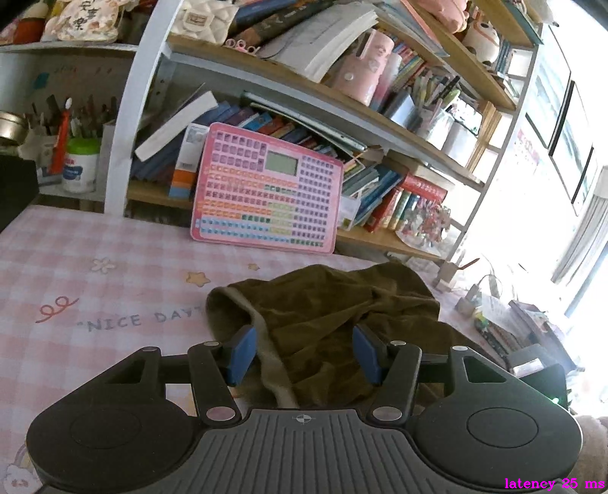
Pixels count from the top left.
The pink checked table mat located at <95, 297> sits 265 mm from the camera.
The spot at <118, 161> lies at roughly 377 mm from the camera.
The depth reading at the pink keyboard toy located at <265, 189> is 516 mm.
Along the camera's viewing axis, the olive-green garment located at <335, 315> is 367 mm out.
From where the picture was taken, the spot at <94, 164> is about 412 mm away.
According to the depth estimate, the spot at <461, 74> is 584 mm from the camera.
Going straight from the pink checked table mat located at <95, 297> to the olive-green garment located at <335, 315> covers 304 mm.
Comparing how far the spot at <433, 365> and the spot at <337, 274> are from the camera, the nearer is the spot at <433, 365>.
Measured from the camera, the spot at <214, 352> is 95 mm away.
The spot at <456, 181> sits 834 mm from the camera.
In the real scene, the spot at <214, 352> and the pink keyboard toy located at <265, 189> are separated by 455 mm, point to point.
